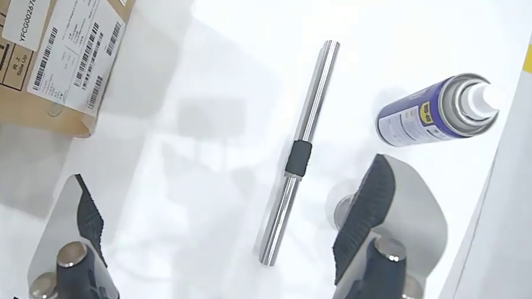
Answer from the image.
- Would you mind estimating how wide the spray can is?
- The span of the spray can from edge to edge is 4.0 centimetres.
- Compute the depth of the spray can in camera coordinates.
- From the viewpoint of this photo, the spray can is 19.2 centimetres away.
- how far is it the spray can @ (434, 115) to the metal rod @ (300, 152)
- distance from the spray can to the metal rod is roughly 11.1 centimetres
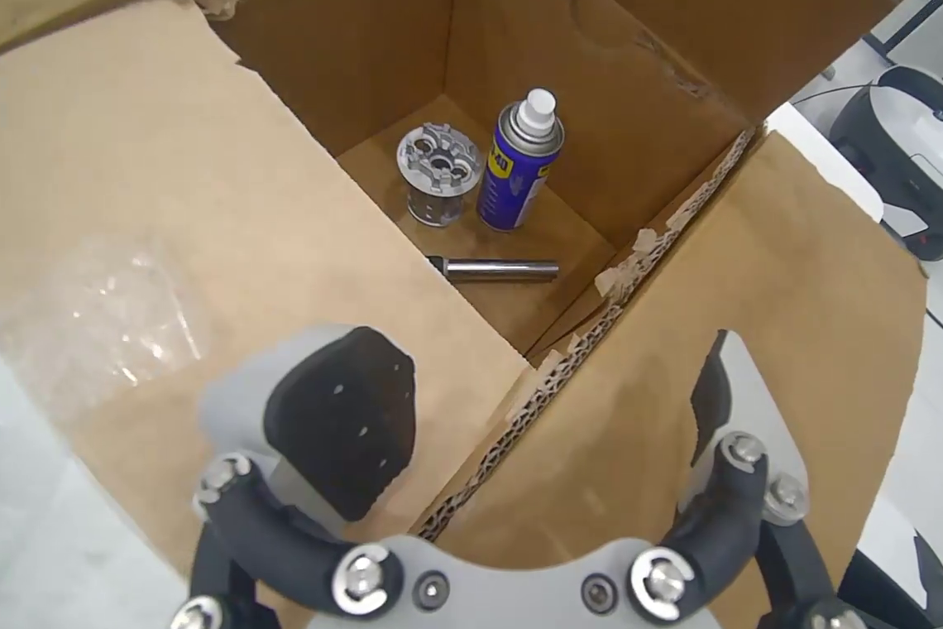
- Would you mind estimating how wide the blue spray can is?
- The span of the blue spray can from edge to edge is 4.1 centimetres.
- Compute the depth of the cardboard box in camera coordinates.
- From the viewpoint of this photo, the cardboard box is 27.2 centimetres away.
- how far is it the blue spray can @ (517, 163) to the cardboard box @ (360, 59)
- distance from the blue spray can to the cardboard box is roughly 14.0 centimetres
